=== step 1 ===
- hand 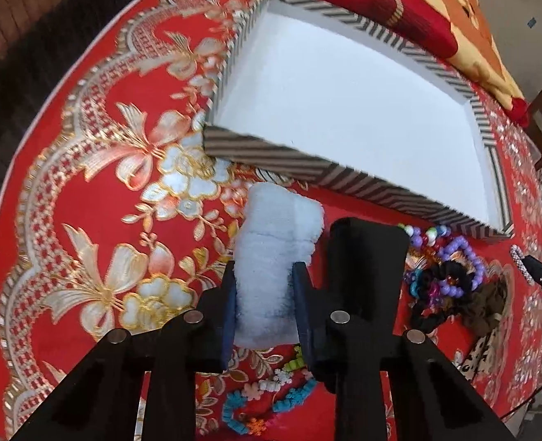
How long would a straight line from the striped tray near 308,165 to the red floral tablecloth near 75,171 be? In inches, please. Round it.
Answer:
6
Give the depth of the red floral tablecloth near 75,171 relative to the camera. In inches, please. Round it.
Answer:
6
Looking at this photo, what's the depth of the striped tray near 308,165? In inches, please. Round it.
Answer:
6
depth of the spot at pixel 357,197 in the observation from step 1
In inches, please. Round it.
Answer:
7
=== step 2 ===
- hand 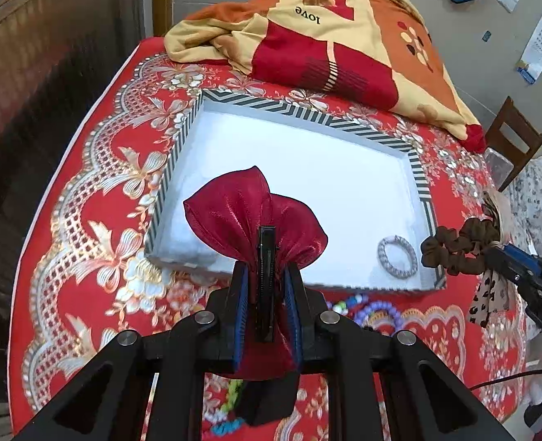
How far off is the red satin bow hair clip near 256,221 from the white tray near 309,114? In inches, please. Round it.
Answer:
10
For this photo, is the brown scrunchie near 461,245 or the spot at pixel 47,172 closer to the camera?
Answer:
brown scrunchie near 461,245
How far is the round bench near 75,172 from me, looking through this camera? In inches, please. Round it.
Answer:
9
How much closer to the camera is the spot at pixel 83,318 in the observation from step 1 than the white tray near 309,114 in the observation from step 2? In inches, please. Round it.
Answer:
8
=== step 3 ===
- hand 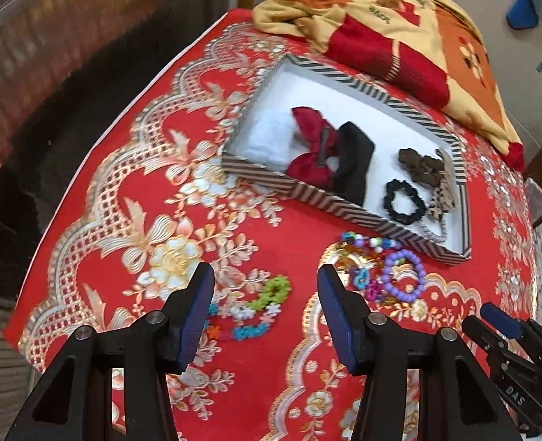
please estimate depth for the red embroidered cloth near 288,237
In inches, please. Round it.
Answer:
10
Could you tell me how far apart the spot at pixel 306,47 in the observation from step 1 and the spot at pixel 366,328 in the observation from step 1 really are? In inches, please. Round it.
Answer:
10
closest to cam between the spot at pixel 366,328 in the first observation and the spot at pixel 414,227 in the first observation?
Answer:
spot at pixel 366,328 in the first observation
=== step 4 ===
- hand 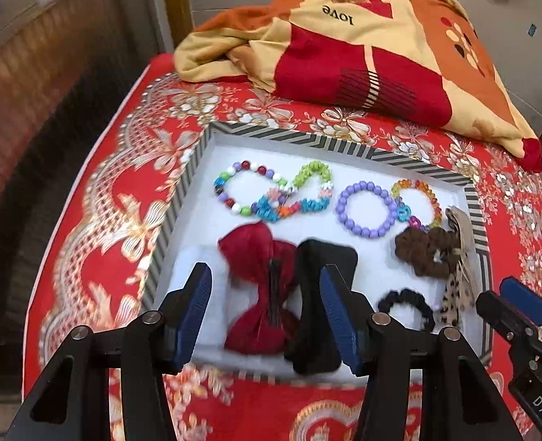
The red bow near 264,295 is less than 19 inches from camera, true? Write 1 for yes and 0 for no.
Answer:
1
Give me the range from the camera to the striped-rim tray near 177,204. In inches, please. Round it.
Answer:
9
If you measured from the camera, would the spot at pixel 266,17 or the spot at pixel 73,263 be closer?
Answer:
spot at pixel 73,263
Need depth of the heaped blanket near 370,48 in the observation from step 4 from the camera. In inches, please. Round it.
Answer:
12
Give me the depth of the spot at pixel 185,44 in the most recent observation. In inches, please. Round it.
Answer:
12
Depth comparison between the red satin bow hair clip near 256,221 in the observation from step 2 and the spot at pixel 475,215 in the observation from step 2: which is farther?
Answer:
spot at pixel 475,215 in the observation from step 2
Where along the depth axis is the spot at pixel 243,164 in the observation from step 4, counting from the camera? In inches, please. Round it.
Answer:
10
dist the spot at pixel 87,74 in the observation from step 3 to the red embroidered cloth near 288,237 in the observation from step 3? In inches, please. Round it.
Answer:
16
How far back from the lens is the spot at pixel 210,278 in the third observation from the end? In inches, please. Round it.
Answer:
9
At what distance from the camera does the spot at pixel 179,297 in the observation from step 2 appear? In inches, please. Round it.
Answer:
9
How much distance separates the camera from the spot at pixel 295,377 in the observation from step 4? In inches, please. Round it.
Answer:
7
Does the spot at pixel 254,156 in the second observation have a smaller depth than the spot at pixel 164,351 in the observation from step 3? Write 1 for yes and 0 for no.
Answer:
0
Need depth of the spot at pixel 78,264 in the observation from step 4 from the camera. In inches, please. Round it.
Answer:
8
